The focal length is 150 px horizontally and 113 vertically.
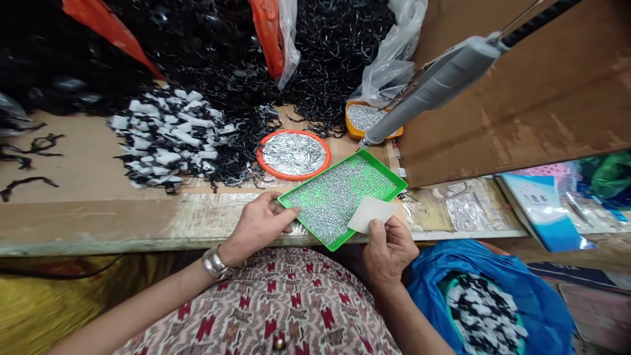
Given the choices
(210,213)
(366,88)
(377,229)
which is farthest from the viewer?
(366,88)

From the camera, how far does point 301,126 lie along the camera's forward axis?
39.8 cm

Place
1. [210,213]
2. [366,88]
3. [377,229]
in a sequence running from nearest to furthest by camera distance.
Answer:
1. [377,229]
2. [210,213]
3. [366,88]

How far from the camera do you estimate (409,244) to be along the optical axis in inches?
8.63

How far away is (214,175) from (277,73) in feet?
1.11

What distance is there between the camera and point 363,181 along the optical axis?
34.7 centimetres

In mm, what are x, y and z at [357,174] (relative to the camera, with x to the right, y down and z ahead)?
(103, -3, 352)

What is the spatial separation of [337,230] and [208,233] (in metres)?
0.22

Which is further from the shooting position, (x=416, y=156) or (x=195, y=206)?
(x=416, y=156)

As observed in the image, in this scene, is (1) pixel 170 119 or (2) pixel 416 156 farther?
(2) pixel 416 156

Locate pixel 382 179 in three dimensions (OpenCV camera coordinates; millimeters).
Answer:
(165, 14, 363)

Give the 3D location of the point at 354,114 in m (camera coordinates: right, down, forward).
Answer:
(0.104, -0.196, 0.376)

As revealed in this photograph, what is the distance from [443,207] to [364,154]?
274 millimetres

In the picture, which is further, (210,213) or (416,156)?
(416,156)

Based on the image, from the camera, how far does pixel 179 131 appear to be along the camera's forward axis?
0.28m

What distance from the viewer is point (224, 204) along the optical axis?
0.28 meters

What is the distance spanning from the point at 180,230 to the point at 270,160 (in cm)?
21.8

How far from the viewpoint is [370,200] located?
0.25 meters

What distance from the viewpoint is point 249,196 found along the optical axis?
0.30 meters

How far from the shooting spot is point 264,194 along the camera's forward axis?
260 mm

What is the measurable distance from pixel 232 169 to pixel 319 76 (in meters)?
0.37

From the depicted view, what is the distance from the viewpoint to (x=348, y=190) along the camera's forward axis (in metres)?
0.33

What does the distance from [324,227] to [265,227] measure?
119 millimetres
